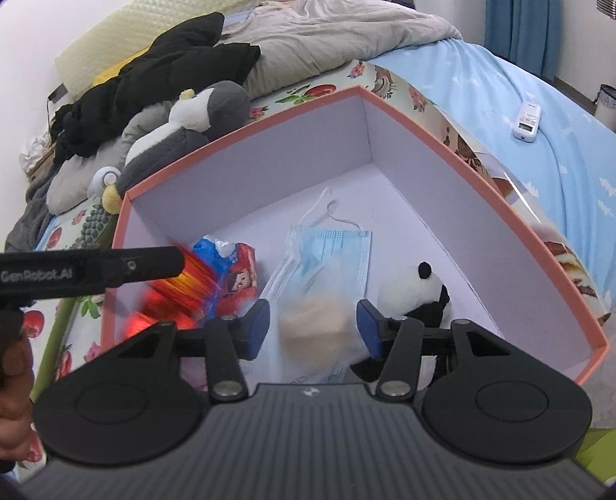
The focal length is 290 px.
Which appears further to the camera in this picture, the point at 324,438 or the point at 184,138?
the point at 184,138

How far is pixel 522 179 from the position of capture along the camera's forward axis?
0.29 metres

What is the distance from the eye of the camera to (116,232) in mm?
242

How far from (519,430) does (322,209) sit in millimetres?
319

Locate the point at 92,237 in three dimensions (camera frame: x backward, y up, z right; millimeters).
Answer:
(-407, 7, -398)

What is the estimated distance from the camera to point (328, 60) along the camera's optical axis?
574 millimetres

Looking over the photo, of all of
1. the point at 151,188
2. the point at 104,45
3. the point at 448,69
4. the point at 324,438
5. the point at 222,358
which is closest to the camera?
the point at 324,438

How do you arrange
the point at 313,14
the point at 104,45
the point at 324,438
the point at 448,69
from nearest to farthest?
the point at 324,438 → the point at 448,69 → the point at 313,14 → the point at 104,45

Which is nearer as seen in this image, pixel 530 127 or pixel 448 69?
pixel 530 127

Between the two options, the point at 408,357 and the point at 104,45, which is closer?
the point at 408,357

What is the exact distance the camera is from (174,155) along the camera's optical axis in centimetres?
39.2

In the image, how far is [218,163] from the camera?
12.04 inches

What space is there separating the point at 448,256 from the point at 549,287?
13.8cm

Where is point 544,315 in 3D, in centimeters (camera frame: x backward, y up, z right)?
(-13.6, -4.9, 15.2)

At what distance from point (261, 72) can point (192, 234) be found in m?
0.41

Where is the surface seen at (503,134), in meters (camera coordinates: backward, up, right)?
(-0.349, 0.166, 0.297)

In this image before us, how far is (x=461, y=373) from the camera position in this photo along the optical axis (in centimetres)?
6.2

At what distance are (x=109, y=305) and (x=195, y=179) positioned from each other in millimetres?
175

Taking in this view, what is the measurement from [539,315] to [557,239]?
0.176 feet

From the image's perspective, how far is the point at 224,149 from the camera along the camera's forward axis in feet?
0.98

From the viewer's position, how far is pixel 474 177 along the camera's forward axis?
17.3cm

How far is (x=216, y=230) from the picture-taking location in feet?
1.23

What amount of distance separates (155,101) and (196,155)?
391 millimetres
